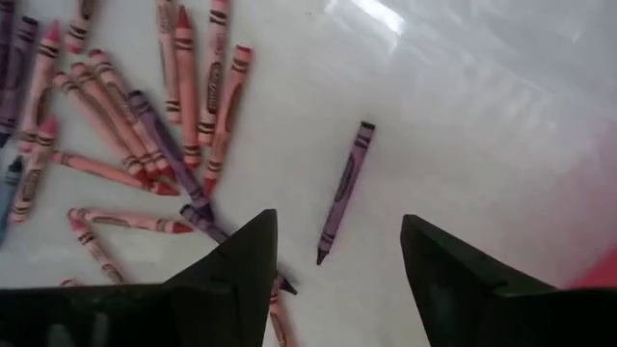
Were the photo printed and hung upside down on a wall, which of the pink crayon at (x=33, y=119) or the blue crayon at (x=10, y=186) would be seen nearer the ceiling? Answer in JSON.
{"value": "the blue crayon"}
Is the pixel column number of the pink crayon at (x=33, y=119) lower than that of the image's centre column? Answer in JSON.
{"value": "yes"}
Which side of the purple-pink crayon at (x=22, y=52) is its far side from the gripper, left or right, as the camera sees it? Answer in JSON.
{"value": "left"}
Would rotating the camera to the left push the blue crayon at (x=10, y=186) further from the centre of view? Answer in JSON.
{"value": "no"}
